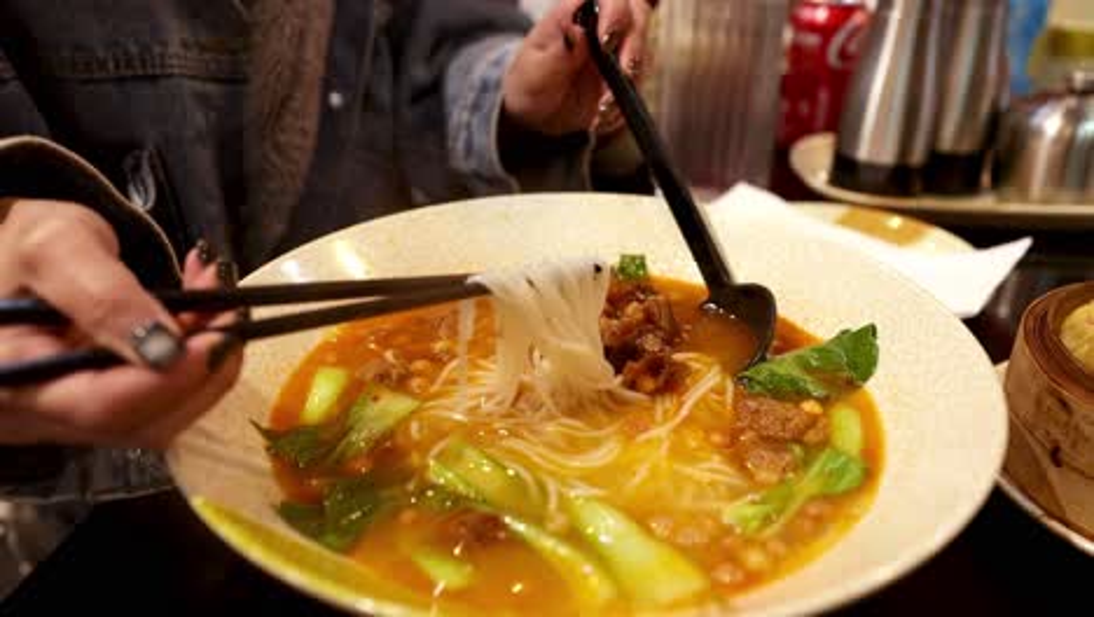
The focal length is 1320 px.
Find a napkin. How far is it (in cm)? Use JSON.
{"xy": [915, 265], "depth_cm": 53.3}
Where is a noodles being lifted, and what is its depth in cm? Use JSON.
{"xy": [552, 335], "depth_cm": 41.2}
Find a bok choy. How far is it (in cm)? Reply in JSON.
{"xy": [510, 494], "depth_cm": 36.8}
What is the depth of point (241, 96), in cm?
53.8
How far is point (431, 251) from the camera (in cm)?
45.9
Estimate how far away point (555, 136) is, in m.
0.577
